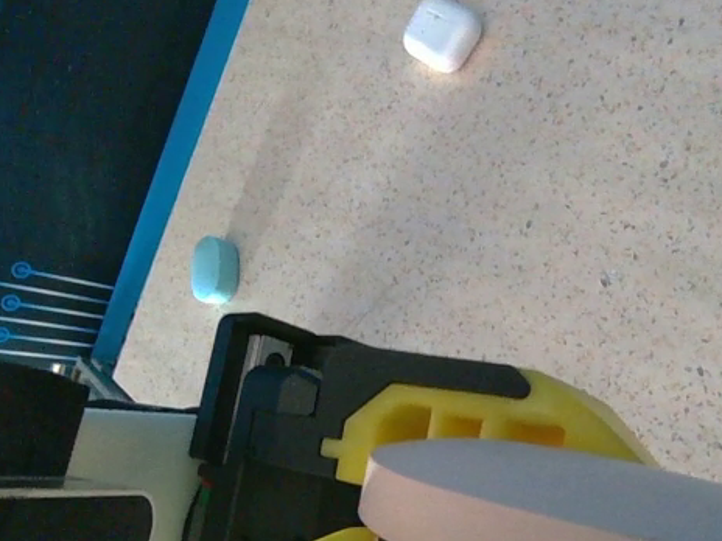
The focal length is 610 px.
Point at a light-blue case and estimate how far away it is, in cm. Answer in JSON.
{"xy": [215, 269], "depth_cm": 53.1}
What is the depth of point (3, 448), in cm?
8.6
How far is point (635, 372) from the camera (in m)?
0.335
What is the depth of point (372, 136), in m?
0.476
